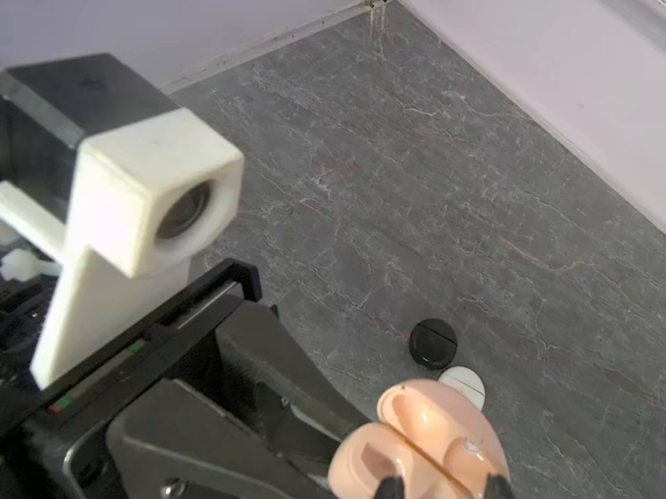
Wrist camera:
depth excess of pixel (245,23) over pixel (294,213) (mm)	127
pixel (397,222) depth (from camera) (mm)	526
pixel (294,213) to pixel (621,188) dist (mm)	445
